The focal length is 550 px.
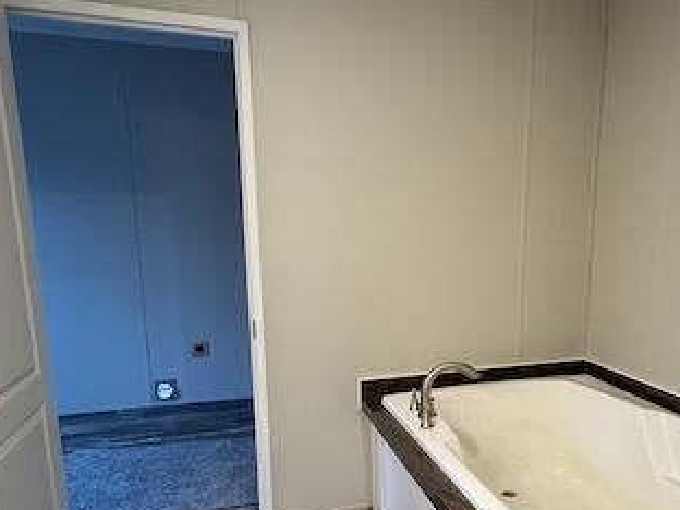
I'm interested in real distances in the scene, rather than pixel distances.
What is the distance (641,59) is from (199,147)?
8.50 ft

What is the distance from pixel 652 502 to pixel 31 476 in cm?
206

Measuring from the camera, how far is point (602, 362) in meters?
2.33

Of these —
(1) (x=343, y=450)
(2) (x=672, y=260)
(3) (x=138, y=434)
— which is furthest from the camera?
(3) (x=138, y=434)

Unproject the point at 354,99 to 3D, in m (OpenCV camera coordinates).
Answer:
(0.08, -0.57, 2.19)

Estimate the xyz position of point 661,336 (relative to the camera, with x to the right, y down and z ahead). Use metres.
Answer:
(1.26, 0.32, 1.97)

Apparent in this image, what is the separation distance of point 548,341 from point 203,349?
2.31 m

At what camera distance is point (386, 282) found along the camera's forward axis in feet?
7.41

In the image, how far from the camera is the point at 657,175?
2017 mm

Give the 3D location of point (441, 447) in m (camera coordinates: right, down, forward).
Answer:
(0.33, 0.62, 1.68)

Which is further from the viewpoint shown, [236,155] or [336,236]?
[236,155]

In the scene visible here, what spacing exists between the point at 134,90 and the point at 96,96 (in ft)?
0.66

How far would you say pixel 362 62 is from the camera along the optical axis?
7.20ft

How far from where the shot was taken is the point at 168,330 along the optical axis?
12.3 ft

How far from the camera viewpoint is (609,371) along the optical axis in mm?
2267

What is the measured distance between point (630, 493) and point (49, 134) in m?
3.54

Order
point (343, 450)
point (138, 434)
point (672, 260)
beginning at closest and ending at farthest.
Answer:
1. point (672, 260)
2. point (343, 450)
3. point (138, 434)

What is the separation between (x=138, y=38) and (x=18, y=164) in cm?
180

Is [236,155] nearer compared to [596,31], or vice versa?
[596,31]

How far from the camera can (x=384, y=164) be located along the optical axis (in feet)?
7.29

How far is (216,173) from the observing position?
12.4 ft

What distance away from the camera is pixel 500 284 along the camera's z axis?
2.34 metres
